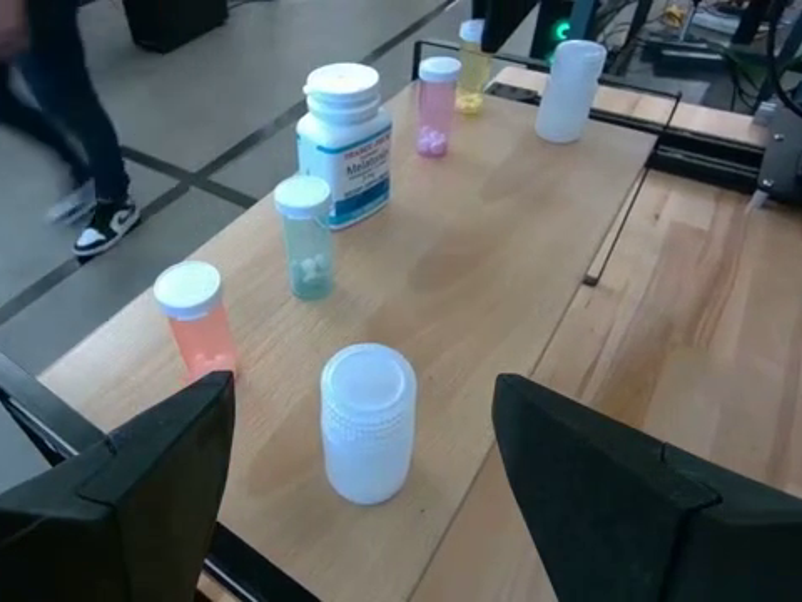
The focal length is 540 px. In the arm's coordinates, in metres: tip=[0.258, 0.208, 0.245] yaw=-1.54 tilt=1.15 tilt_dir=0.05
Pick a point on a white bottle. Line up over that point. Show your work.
White bottle: pixel (366, 423)
Going straight down, the gripper lands at: (374, 594)
Gap right in the picture ≈ -0.001 m
Gap up in the picture ≈ 0.033 m
Picture right, in the arm's axes = (cos(yaw), sin(yaw)) = (cos(-1.54), sin(-1.54)) = (0.031, -1.000)
Picture up, in the arm's axes = (-sin(yaw), cos(yaw)) = (1.000, 0.031)
Move = gap right · picture right + gap up · picture up = -0.001 · (0.031, -1.000) + 0.033 · (1.000, 0.031) = (0.033, 0.002) m
Goal = tip + move = (0.258, 0.208) + (0.033, 0.002) = (0.291, 0.210) m
Distance to move = √(0.033² + 0.002²) = 0.033 m
Lined up before the move (within 0.02 m)? 0.033 ≥ 0.02, so no
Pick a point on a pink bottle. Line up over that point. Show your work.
Pink bottle: pixel (197, 318)
Going straight down, the gripper lands at: (374, 594)
Gap right in the picture ≈ -0.065 m
Gap up in the picture ≈ 0.085 m
Picture right, in the arm's axes = (cos(yaw), sin(yaw)) = (cos(-1.54), sin(-1.54)) = (0.031, -1.000)
Picture up, in the arm's axes = (-sin(yaw), cos(yaw)) = (1.000, 0.031)
Move = gap right · picture right + gap up · picture up = -0.065 · (0.031, -1.000) + 0.085 · (1.000, 0.031) = (0.083, 0.068) m
Goal = tip + move = (0.258, 0.208) + (0.083, 0.068) = (0.341, 0.276) m
Distance to move = √(0.083² + 0.068²) = 0.107 m
Lined up before the move (within 0.02 m)? 0.107 ≥ 0.02, so no
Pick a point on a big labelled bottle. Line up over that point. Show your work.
Big labelled bottle: pixel (345, 142)
Going straight down, the gripper lands at: (374, 594)
Gap right in the picture ≈ -0.004 m
Gap up in the picture ≈ 0.205 m
Picture right, in the arm's axes = (cos(yaw), sin(yaw)) = (cos(-1.54), sin(-1.54)) = (0.031, -1.000)
Picture up, in the arm's axes = (-sin(yaw), cos(yaw)) = (1.000, 0.031)
Move = gap right · picture right + gap up · picture up = -0.004 · (0.031, -1.000) + 0.205 · (1.000, 0.031) = (0.205, 0.010) m
Goal = tip + move = (0.258, 0.208) + (0.205, 0.010) = (0.463, 0.218) m
Distance to move = √(0.205² + 0.010²) = 0.205 m
Lined up before the move (within 0.02 m)? 0.205 ≥ 0.02, so no
